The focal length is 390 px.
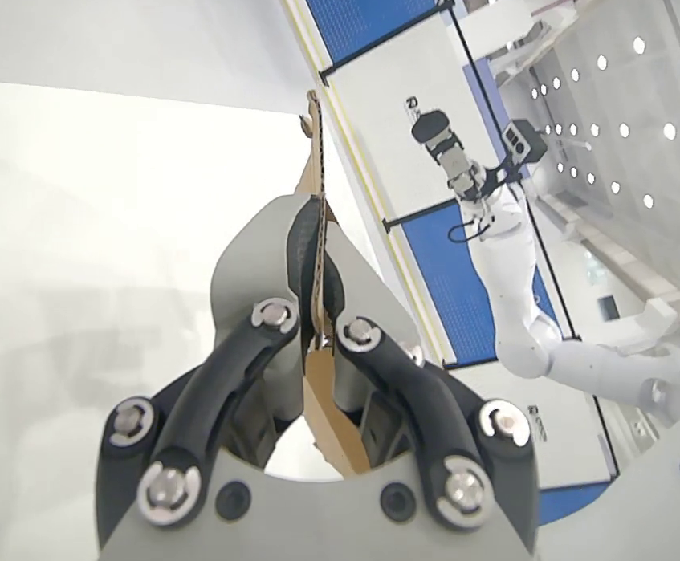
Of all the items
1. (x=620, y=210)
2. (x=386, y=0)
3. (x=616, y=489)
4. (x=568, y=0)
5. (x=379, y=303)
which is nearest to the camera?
(x=379, y=303)

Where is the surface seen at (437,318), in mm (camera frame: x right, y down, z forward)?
(900, 344, 3691)

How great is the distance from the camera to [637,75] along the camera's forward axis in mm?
4342

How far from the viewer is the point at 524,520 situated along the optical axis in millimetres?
64

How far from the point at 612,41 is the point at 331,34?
12.452 ft

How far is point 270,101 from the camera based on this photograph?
6.840 feet

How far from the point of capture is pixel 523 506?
0.066m

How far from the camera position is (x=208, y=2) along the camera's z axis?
5.747 feet

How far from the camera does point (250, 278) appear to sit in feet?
0.346

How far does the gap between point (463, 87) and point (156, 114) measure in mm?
3094

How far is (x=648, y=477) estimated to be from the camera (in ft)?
1.670

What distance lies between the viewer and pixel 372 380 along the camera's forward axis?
0.085 metres

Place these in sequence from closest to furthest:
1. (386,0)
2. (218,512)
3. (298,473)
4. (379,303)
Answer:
1. (218,512)
2. (379,303)
3. (298,473)
4. (386,0)

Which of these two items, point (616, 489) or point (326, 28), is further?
point (326, 28)

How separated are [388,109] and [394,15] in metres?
0.733

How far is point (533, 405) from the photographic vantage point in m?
3.526

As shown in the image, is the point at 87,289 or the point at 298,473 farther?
the point at 298,473

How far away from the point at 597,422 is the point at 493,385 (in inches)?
33.44

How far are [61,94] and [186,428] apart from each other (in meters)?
0.333

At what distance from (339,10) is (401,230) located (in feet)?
6.450

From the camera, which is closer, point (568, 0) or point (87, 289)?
point (87, 289)

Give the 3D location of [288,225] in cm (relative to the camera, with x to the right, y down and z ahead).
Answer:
(-1.6, -1.7, 11.7)

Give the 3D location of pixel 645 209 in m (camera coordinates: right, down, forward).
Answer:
(4.351, -0.998, 5.412)
